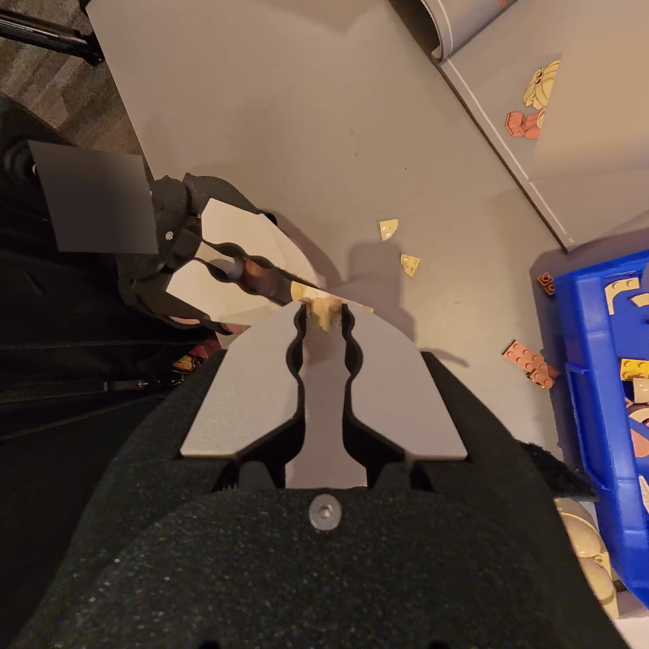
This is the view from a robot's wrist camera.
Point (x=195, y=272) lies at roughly 16.6 cm from the camera.
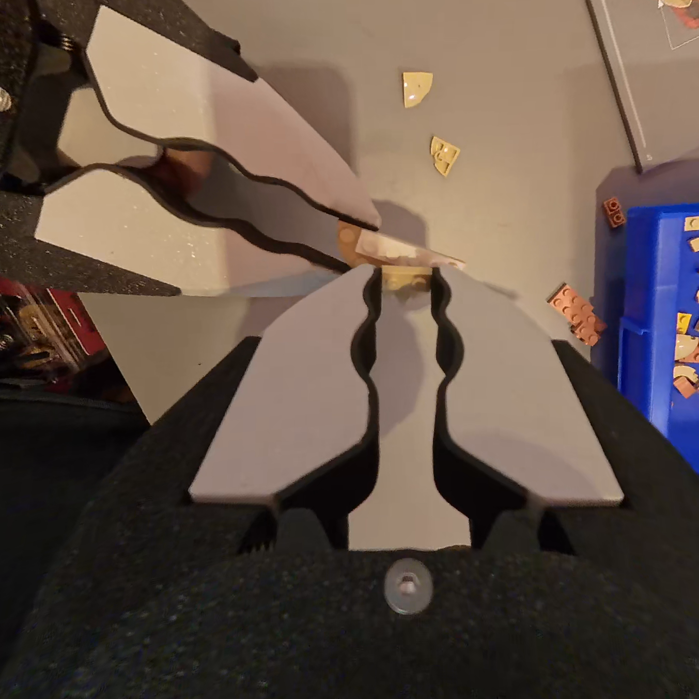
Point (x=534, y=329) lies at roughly 9.3 cm from the camera.
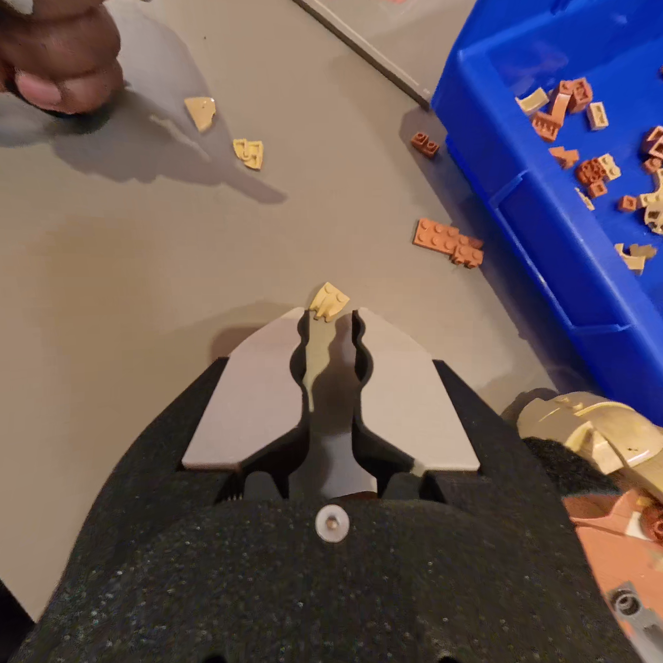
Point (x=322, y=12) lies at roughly 17.5 cm from the camera.
